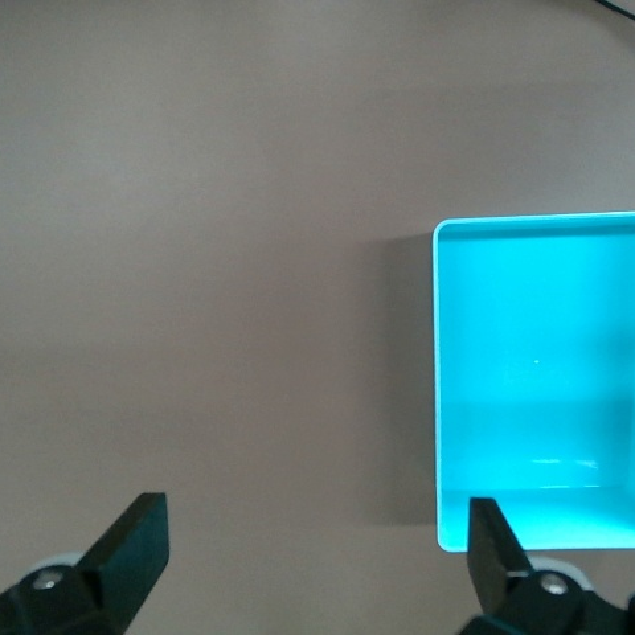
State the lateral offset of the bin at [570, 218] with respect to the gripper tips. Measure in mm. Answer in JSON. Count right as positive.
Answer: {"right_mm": 197}
